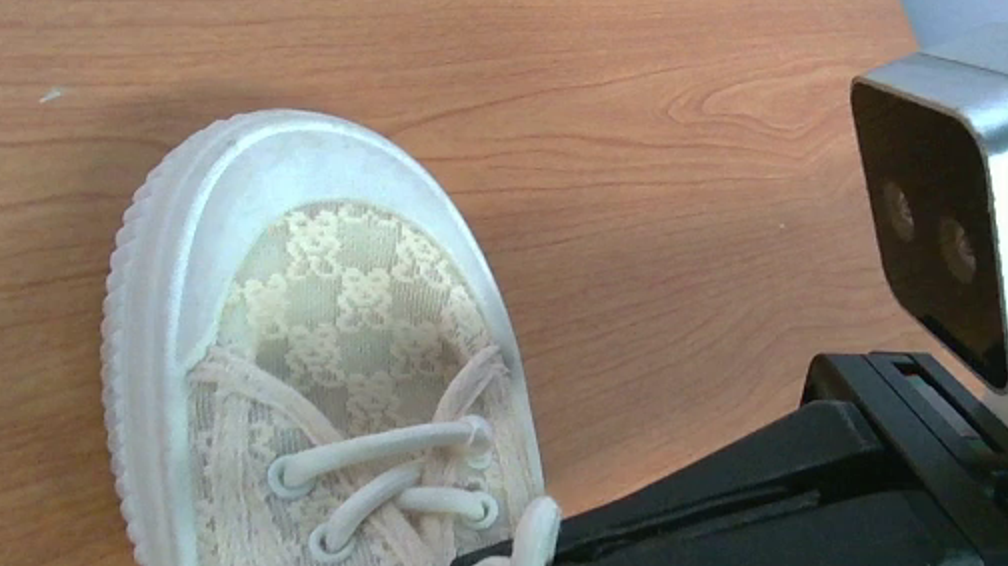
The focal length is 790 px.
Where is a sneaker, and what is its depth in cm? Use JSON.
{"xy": [321, 417], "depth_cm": 16.4}
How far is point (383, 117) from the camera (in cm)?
25.3
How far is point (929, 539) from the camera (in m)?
0.11
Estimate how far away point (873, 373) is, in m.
0.15
